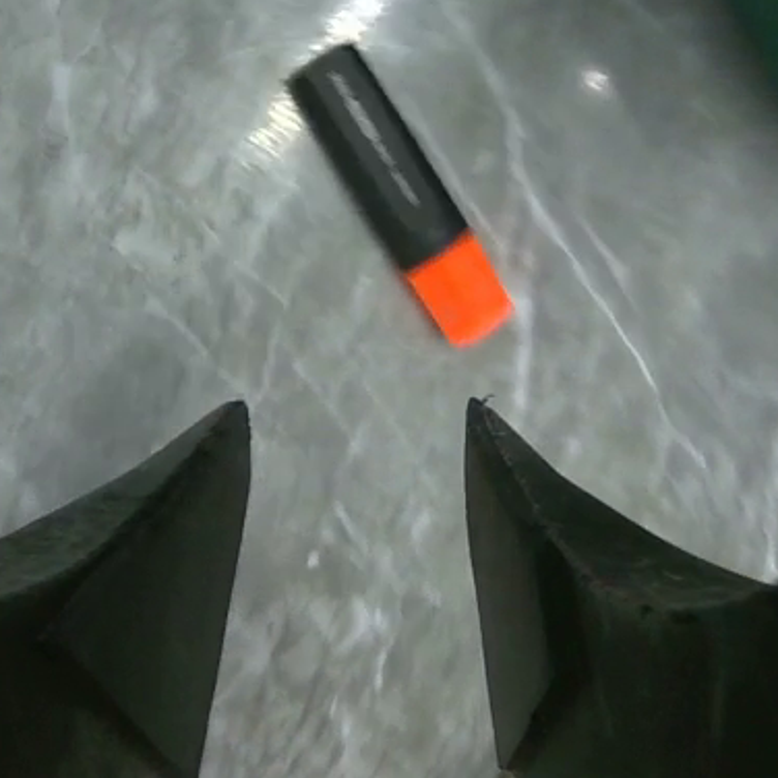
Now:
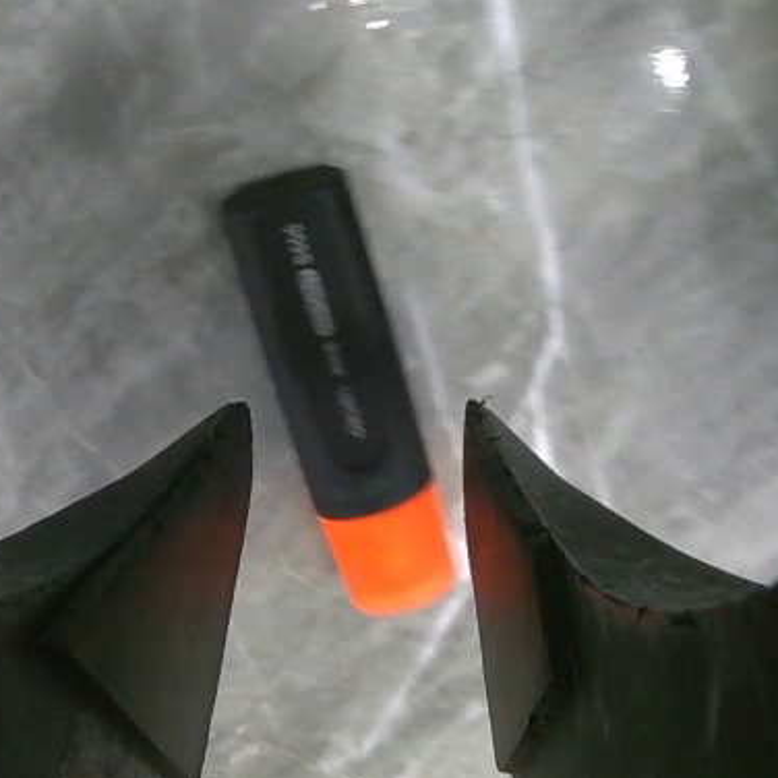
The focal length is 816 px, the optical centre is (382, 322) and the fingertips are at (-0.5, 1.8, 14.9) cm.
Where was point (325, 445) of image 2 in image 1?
[396, 216]
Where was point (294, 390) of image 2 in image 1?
[367, 187]
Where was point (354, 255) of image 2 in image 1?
[375, 91]
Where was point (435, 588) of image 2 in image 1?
[500, 313]
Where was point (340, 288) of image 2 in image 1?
[373, 111]
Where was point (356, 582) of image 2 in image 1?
[448, 320]
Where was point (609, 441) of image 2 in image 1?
[578, 190]
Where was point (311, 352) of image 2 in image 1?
[369, 151]
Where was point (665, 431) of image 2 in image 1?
[613, 174]
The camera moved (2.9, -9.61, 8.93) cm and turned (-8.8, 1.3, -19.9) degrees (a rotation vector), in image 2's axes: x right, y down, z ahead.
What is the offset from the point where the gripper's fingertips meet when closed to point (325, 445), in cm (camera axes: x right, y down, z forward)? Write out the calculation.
Same point in image 1: (396, 216)
Lens distortion: small
With the camera's turn undone = (396, 216) rotated by (8.8, -1.3, 19.9) degrees = (436, 96)
Shift in y = 96 − 445 = -349 px
Pixels from centre = 96 − 322 = -226 px
Depth = (focal length × move down − pixels from centre × move ahead) / shift = (816 × (-9.61) − (-226) × 8.93) / (-349) = (-7841.76 − (-2018.18)) / (-349) = -5823.58 / (-349) = 16.7 cm
Right of the camera = (x − centre x) × depth / focal length = (325 − 382) × 16.7 / 816 = -1.2 cm
Down from the camera = (y − centre y) × depth / focal length = (445 − 322) × 16.7 / 816 = 2.5 cm
From the fingertips = (right, down, depth) − fingertips = (-1.2, 2.5, 16.7) − (-0.5, 1.8, 14.9) = (-0.7, 0.7, 1.8) cm
Between the fingers? maybe
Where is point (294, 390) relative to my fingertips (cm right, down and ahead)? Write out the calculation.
Same point in image 1: (367, 187)
Lens distortion: small
With the camera's turn undone = (367, 187) rotated by (8.8, -1.3, 19.9) degrees = (419, 56)
Shift in y = 56 − 390 = -334 px
Pixels from centre = 56 − 322 = -266 px
Depth = (focal length × move down − pixels from centre × move ahead) / shift = (816 × (-9.61) − (-266) × 8.93) / (-334) = (-7841.76 − (-2375.38)) / (-334) = -5466.38 / (-334) = 16.4 cm
Right of the camera = (x − centre x) × depth / focal length = (294 − 382) × 16.4 / 816 = -1.8 cm
Down from the camera = (y − centre y) × depth / focal length = (390 − 322) × 16.4 / 816 = 1.4 cm
From the fingertips = (right, down, depth) − fingertips = (-1.8, 1.4, 16.4) − (-0.5, 1.8, 14.9) = (-1.3, -0.4, 1.5) cm
Between the fingers? maybe
